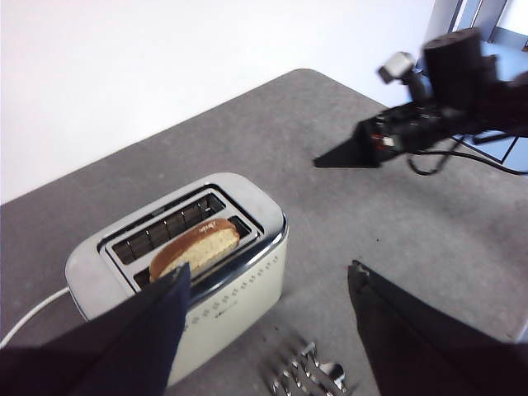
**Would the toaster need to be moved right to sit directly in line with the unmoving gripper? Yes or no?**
Yes.

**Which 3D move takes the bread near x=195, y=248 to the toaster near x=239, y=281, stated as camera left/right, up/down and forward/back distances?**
43mm right / 43mm down / 36mm forward.

